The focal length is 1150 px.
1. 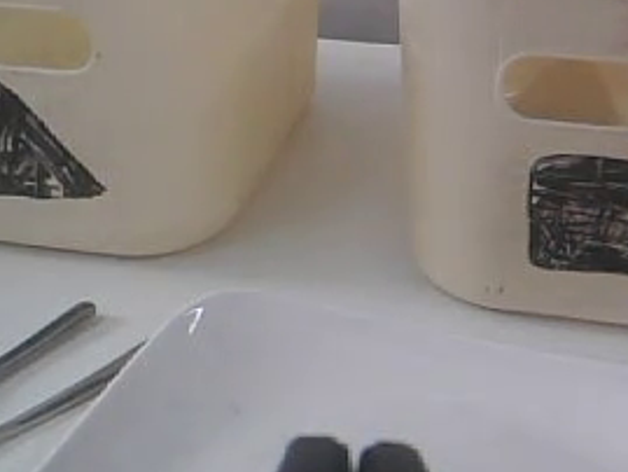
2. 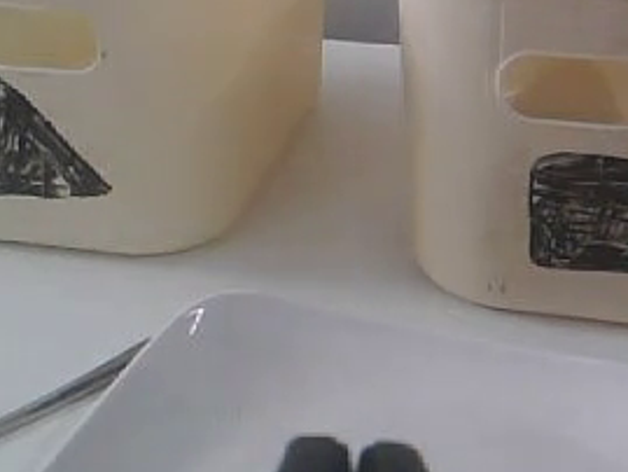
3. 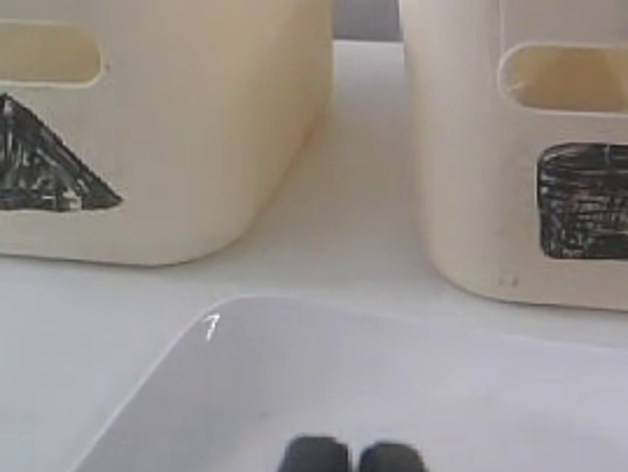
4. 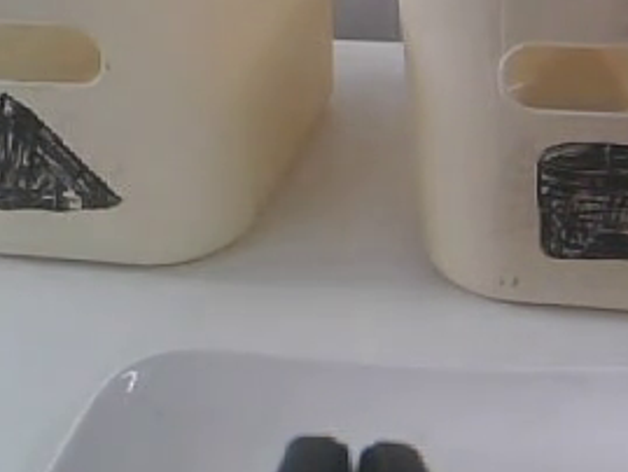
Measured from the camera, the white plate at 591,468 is 38 cm away.
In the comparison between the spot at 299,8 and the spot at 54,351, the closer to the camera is the spot at 54,351.
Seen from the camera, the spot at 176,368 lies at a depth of 43 cm.
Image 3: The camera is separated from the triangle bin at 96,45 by 46 cm.
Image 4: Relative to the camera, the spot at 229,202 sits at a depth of 52 cm.
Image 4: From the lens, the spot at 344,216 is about 55 cm away.
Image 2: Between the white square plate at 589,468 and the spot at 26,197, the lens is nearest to the white square plate at 589,468.
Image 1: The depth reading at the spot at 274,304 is 43 cm.
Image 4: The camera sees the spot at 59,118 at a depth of 48 cm.
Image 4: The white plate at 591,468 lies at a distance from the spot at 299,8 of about 28 cm.
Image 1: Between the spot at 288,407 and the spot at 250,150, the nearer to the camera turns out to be the spot at 288,407.
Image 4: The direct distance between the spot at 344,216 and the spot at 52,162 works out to 14 cm.
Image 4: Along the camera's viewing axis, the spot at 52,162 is 49 cm out.
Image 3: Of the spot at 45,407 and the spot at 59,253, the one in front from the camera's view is the spot at 45,407.
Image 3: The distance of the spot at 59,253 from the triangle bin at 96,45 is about 11 cm.
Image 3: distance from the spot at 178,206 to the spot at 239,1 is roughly 9 cm
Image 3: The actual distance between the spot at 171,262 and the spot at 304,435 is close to 14 cm.
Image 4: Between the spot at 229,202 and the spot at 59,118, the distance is 8 cm.
